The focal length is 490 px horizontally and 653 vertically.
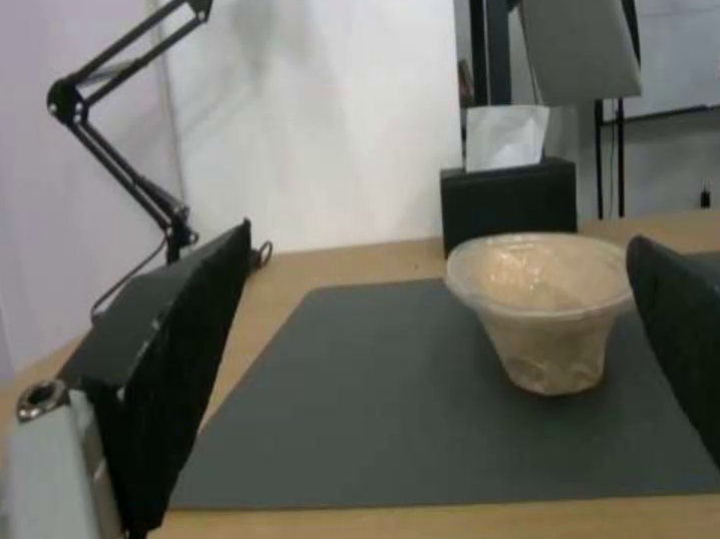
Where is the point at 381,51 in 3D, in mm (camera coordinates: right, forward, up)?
(38, 831, 283)

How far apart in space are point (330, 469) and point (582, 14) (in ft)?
5.574

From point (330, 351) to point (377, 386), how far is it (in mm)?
88

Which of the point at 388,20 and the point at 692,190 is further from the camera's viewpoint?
the point at 692,190

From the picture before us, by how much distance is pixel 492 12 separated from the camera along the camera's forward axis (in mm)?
910

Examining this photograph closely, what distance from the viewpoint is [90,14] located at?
89.6cm

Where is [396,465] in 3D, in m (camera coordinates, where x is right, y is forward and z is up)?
(0.025, 0.323, -0.097)

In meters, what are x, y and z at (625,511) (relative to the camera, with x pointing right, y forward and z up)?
(0.145, 0.255, -0.099)

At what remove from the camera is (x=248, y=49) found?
871 mm

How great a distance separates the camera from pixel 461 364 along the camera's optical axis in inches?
16.66

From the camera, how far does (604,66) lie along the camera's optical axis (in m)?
1.627

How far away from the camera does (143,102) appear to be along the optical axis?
0.895 m

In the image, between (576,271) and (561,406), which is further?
(576,271)

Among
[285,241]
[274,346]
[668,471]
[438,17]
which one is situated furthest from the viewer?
[285,241]

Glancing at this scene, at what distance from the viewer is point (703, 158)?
2376 millimetres

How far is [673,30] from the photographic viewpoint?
2.235m

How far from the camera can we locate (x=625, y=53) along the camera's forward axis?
5.060 ft

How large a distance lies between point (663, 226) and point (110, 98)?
0.948 m

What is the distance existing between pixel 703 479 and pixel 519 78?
7.971 ft

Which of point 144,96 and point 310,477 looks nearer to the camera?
point 310,477

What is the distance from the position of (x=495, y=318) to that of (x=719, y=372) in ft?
0.743

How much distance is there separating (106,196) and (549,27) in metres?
1.546

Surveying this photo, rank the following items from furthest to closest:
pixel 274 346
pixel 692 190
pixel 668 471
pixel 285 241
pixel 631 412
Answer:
pixel 692 190
pixel 285 241
pixel 274 346
pixel 631 412
pixel 668 471
